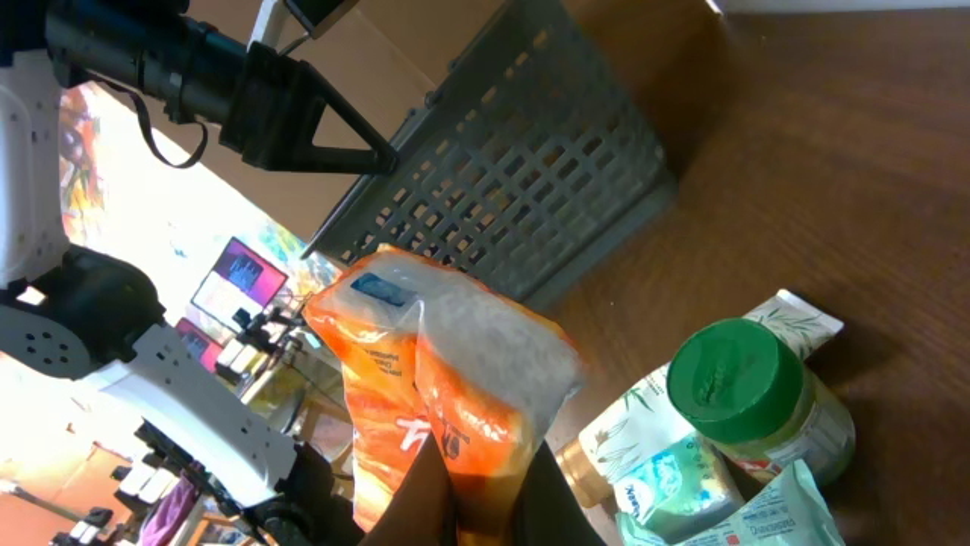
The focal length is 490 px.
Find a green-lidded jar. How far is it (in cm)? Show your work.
Position in the image: (752, 399)
Endpoints: (721, 449), (804, 366)
Apparent size = sqrt((804 - 721)**2 + (449 - 366)**2) = 117 px
True size ~ 5.9 cm
Distance = focal length * true size / apparent size = 490 * 5.9 / 117 = 24.7 cm
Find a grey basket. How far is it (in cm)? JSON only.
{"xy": [531, 179], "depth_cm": 54.5}
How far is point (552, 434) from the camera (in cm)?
47.5
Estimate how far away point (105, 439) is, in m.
3.374
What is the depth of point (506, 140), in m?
0.517
